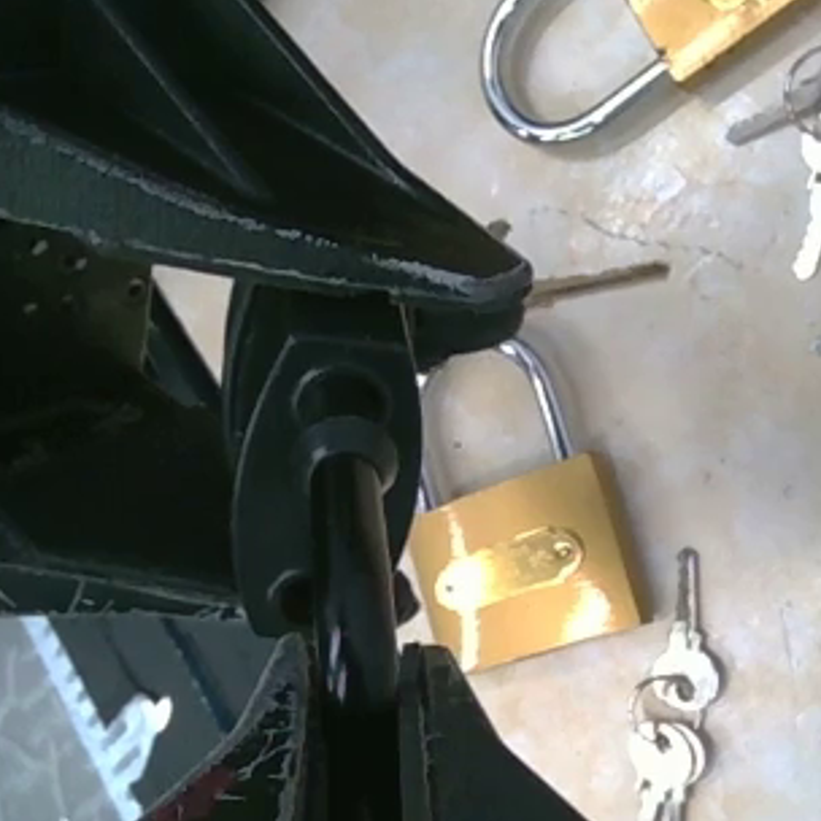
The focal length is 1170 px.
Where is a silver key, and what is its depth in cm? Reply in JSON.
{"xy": [681, 673], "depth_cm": 32.0}
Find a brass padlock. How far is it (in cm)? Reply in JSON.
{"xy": [514, 546], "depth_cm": 33.7}
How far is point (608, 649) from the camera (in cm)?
33.6
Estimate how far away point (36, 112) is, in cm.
15.7
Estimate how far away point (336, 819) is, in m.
0.09
